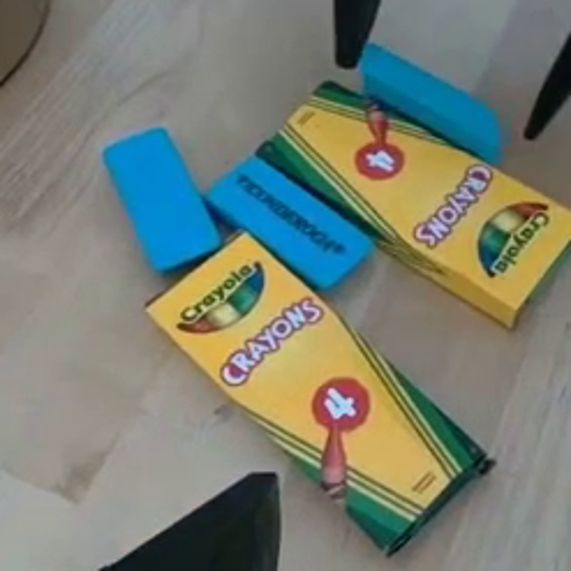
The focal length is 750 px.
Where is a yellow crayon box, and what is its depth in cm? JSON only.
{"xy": [371, 440], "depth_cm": 18.7}
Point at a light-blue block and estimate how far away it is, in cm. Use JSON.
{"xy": [169, 218], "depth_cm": 22.4}
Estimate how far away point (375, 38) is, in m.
0.268
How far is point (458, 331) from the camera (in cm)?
21.5
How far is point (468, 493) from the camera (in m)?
0.195
